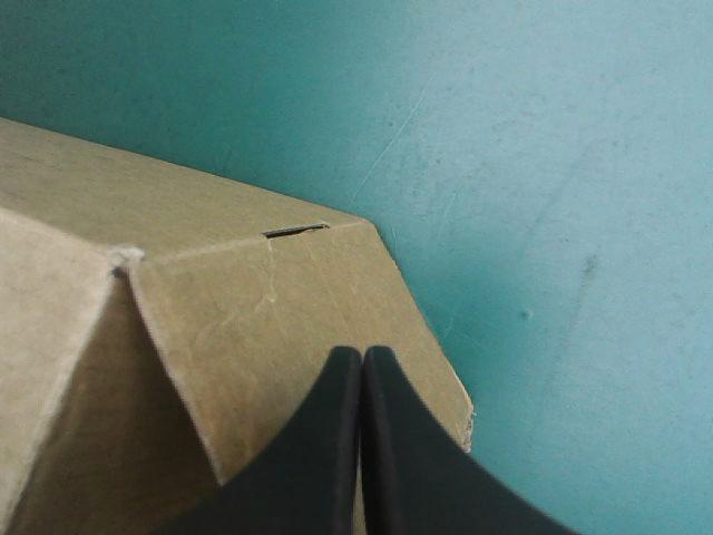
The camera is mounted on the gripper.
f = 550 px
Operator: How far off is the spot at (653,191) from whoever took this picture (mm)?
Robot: Estimated at 257 mm.
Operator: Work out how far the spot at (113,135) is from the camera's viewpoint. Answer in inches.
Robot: 12.4 in or so.
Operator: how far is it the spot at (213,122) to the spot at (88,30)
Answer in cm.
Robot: About 9.4 cm.
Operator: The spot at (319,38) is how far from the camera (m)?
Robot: Estimated at 0.289 m.
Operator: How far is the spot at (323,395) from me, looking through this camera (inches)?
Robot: Looks like 3.8 in.
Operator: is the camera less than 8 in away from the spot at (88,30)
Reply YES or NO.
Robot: NO
